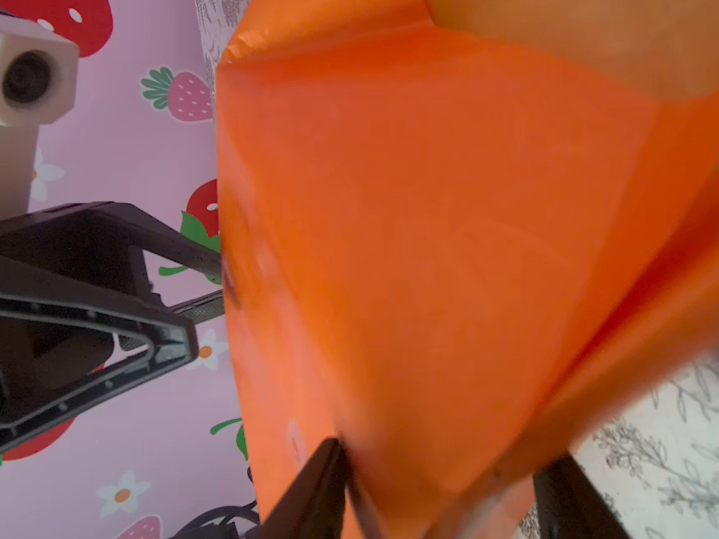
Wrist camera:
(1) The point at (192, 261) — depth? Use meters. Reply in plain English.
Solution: The point at (192, 261) sits about 0.210 m away.
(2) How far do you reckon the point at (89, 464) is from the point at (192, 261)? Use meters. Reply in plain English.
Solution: It comes to 0.615 m.
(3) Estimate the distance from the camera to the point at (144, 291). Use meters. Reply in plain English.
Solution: Its depth is about 0.230 m.
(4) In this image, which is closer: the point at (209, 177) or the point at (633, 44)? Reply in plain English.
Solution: The point at (633, 44), it seems.
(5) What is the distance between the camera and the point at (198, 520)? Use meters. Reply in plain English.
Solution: Around 0.507 m.
